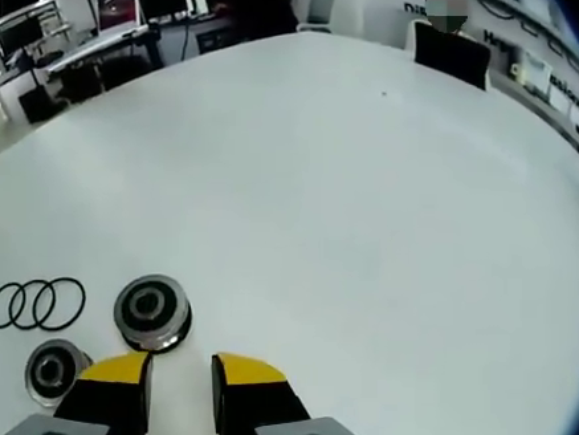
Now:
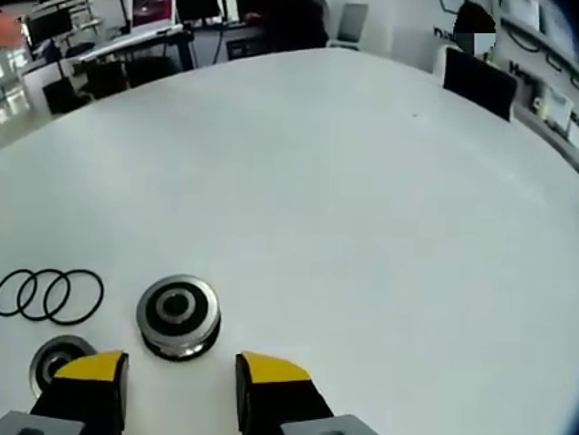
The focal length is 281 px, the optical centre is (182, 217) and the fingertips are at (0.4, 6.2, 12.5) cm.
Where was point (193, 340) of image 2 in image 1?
[166, 333]
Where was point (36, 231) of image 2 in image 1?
[21, 245]
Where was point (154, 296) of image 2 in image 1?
[128, 296]
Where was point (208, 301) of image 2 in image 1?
[177, 297]
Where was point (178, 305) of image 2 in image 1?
[149, 303]
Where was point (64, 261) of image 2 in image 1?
[48, 271]
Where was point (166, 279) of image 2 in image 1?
[139, 279]
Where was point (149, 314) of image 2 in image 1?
[124, 313]
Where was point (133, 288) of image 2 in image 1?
[110, 290]
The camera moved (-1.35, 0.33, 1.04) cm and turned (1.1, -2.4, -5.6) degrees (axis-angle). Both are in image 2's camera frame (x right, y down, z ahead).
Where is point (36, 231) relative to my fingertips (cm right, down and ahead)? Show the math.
Same point in image 1: (21, 245)
Lens distortion: too large to triangulate
Depth by eye ~ 23.2 cm
Right of the camera ~ -13.3 cm
Down from the camera ~ 1.3 cm
From the fingertips = (right, down, depth) - fingertips = (-13.3, 1.3, 23.2) - (0.4, 6.2, 12.5) = (-13.7, -4.9, 10.7) cm
Between the fingers? no
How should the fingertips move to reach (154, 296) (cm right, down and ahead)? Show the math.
Same point in image 1: (128, 296)
Lens distortion: small
Corrected for the turn = (128, 296) rotated by (-1.1, 2.4, 5.6) degrees = (132, 296)
Parallax in x = 132 - 154 = -22 px
Pixels from centre = 132 - 182 = -50 px
Depth = (focal length * move right - pixels from centre * move ahead) / parallax = (281 * (-1.35) - (-50) * 1.04) / (-22) = (-379.35 - (-52)) / (-22) = -327.35 / (-22) = 14.9 cm
Right of the camera = (x - centre x) * depth / focal length = (154 - 182) * 14.9 / 281 = -1.5 cm
Down from the camera = (y - centre y) * depth / focal length = (296 - 217) * 14.9 / 281 = 4.2 cm
From the fingertips = (right, down, depth) - fingertips = (-1.5, 4.2, 14.9) - (0.4, 6.2, 12.5) = (-1.9, -2.0, 2.4) cm
Between the fingers? no
